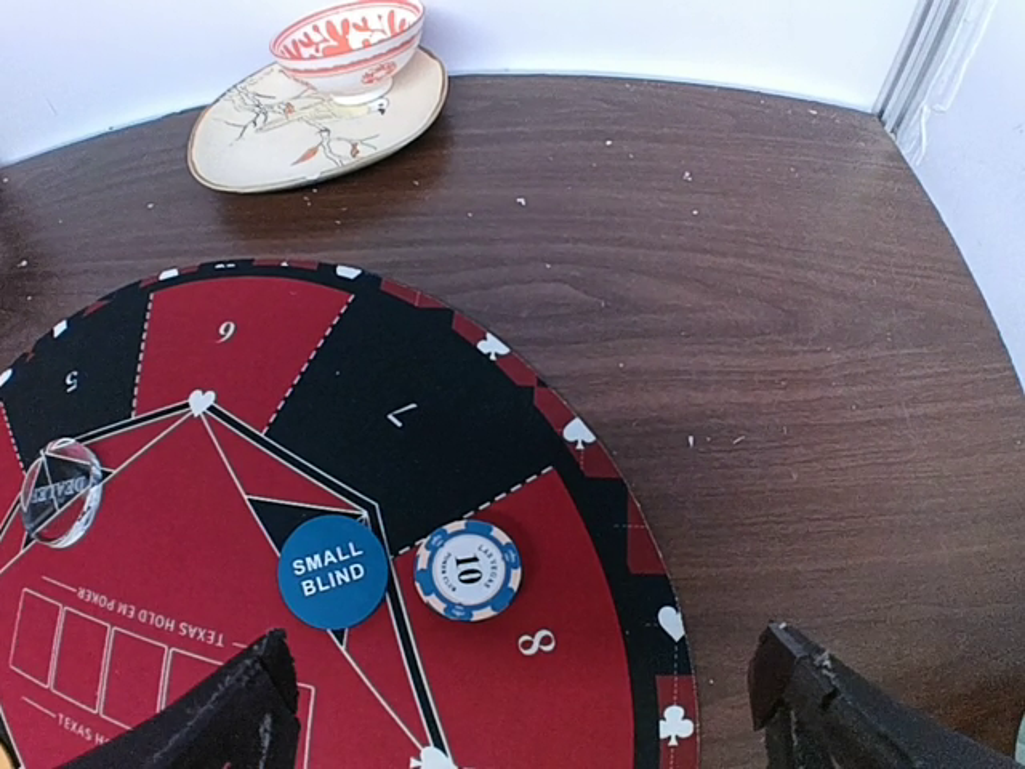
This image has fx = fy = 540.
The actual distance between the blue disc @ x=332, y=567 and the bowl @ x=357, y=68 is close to 301 mm.
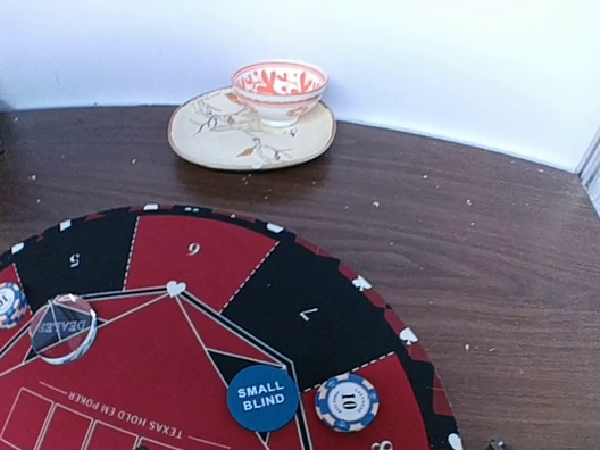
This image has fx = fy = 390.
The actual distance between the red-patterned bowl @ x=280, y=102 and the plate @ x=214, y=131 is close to 96 mm.
